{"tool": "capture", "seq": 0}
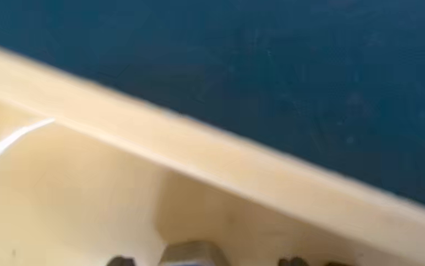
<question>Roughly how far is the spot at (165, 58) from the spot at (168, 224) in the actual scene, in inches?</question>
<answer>1.9</answer>
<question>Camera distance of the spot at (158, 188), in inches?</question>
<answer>4.6</answer>
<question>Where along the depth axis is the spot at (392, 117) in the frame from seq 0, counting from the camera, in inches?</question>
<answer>4.6</answer>
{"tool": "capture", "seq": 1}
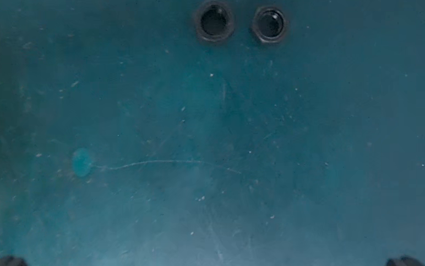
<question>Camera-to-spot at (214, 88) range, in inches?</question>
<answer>8.9</answer>
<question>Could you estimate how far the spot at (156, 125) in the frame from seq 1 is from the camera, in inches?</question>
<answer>8.8</answer>
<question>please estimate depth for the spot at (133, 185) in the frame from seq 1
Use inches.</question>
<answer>8.9</answer>
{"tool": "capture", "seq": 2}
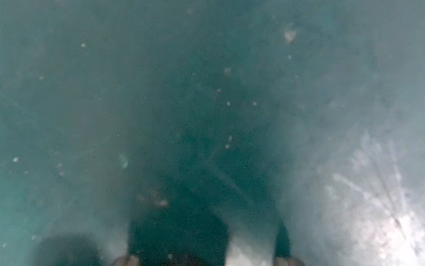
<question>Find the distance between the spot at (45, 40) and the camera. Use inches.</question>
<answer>3.5</answer>
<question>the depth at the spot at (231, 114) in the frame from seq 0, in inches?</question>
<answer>4.6</answer>
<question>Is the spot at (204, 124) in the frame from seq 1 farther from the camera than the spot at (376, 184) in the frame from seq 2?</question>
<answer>Yes</answer>
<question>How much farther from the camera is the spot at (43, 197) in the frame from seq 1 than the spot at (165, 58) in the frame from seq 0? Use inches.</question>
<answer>4.2</answer>
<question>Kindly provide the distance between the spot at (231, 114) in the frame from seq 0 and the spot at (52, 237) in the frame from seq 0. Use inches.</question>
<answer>2.6</answer>
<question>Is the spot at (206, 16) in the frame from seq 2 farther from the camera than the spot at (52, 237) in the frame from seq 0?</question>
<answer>No</answer>
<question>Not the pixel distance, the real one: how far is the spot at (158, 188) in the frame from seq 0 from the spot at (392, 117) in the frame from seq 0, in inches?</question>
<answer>2.9</answer>
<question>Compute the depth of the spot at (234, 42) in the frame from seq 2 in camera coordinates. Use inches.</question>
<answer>3.5</answer>
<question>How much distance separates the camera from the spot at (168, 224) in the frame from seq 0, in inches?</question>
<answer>4.6</answer>
